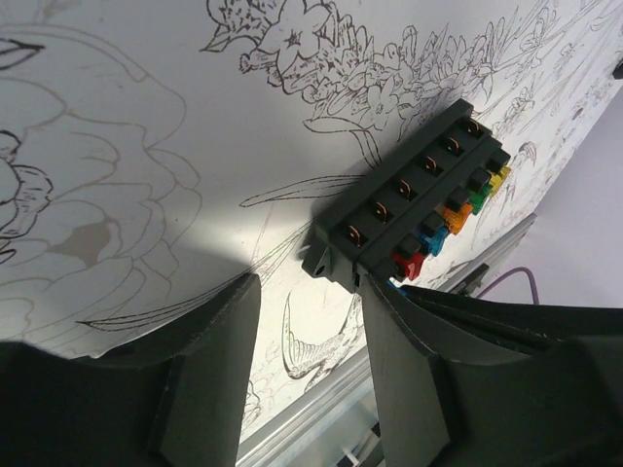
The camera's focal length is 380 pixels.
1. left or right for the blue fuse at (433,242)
right
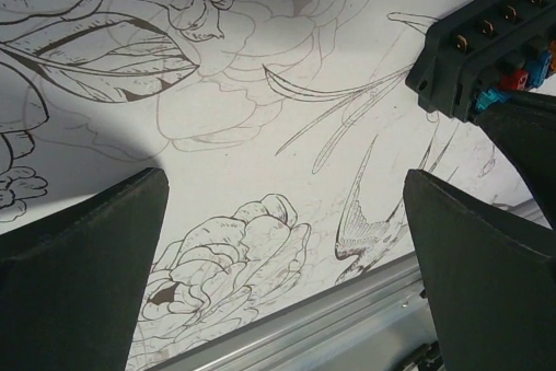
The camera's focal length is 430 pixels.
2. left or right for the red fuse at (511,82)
right
